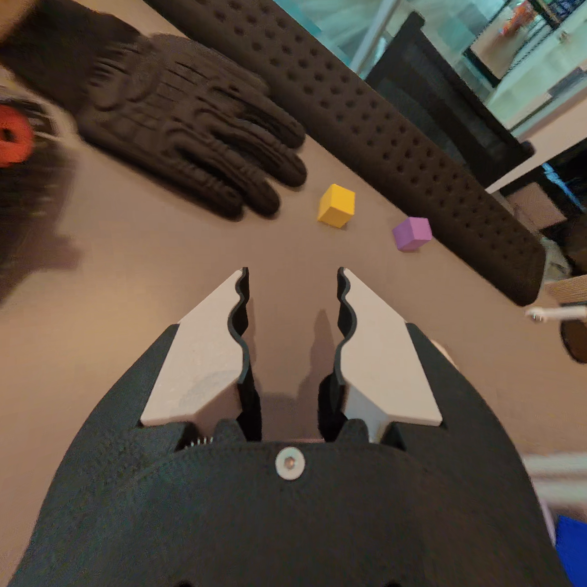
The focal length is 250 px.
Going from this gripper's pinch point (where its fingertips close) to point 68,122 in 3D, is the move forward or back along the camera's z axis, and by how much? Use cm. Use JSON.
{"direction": "forward", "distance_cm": 3.1}

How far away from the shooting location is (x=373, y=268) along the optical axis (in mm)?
249

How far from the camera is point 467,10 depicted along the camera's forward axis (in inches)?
144.76

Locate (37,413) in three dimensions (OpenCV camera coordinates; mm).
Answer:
(-139, 65, 134)

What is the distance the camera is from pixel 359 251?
250 mm

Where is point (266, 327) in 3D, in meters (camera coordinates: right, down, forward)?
(-0.021, 0.027, 0.193)

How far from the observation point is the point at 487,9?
401.0 centimetres

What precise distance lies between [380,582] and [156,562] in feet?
0.111

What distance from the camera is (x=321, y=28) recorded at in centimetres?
221.6

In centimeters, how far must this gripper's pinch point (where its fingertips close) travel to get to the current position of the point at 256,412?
10.4

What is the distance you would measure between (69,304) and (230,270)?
0.102 metres

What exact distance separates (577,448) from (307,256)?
15.15 inches

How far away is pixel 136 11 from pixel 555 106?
5.867ft

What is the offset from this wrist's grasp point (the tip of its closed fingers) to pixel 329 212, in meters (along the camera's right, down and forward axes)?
(0.033, -0.060, 0.075)

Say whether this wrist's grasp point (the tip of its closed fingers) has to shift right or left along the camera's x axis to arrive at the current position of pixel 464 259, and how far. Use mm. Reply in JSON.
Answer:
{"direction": "right", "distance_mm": 210}

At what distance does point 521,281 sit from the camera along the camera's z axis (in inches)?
11.86

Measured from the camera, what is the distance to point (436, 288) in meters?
0.274

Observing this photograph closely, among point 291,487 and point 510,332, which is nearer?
point 291,487

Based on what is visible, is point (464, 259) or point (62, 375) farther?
point (464, 259)

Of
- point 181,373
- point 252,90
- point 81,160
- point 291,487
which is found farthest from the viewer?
point 252,90

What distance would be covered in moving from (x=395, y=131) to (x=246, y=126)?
0.591 ft

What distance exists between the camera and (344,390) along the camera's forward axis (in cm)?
7.2

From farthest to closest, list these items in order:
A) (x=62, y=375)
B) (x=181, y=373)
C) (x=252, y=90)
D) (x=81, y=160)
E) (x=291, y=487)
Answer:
(x=252, y=90) → (x=81, y=160) → (x=62, y=375) → (x=181, y=373) → (x=291, y=487)

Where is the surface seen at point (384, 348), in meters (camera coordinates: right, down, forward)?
(0.030, 0.018, 0.081)

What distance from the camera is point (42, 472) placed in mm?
128

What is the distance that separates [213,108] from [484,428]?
0.826 feet

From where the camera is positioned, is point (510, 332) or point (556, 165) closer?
point (510, 332)
